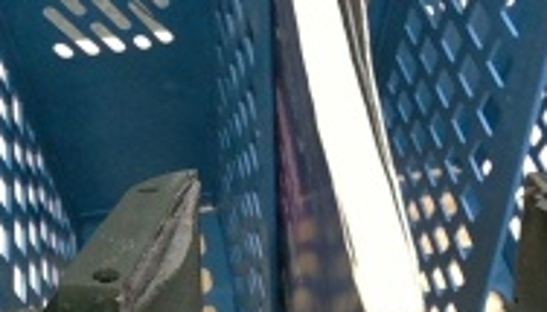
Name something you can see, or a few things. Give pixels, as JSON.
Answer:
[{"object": "magazine", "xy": [338, 231]}]

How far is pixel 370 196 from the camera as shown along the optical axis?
0.09 m

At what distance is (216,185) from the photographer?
373 mm

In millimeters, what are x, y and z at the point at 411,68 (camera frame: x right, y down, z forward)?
(62, -38, 279)

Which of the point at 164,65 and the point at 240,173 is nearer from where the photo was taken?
the point at 240,173

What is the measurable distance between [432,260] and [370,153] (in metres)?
0.21

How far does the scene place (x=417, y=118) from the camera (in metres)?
0.28

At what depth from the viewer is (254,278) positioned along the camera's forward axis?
26.3cm

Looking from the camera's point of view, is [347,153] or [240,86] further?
[240,86]

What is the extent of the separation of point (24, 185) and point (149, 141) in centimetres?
9.5

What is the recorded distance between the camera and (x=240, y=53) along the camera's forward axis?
0.21 m

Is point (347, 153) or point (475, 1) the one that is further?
point (475, 1)

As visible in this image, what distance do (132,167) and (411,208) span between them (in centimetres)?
15.1

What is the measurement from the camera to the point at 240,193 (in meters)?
0.26

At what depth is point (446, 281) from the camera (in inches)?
10.62

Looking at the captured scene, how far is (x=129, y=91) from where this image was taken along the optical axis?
30.1cm

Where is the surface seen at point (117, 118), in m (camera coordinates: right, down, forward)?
(-0.075, -0.018, 0.314)

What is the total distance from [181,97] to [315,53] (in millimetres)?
218
